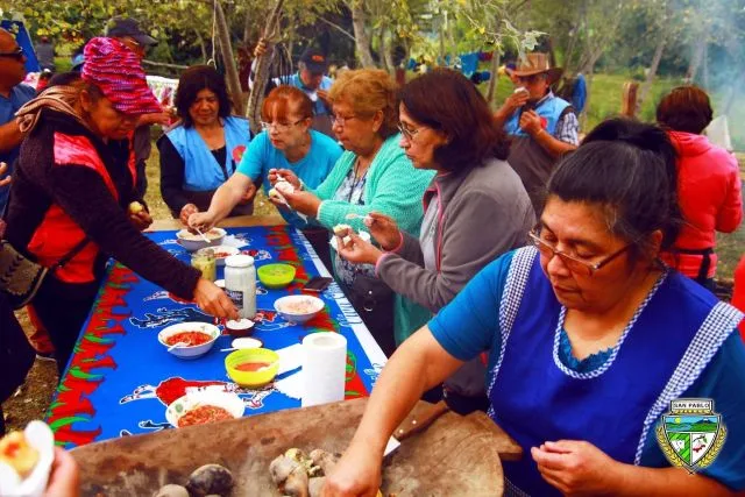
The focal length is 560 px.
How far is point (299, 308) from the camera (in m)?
2.510
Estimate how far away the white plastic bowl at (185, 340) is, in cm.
221.3
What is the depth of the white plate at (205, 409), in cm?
179.1
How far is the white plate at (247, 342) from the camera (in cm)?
221.5
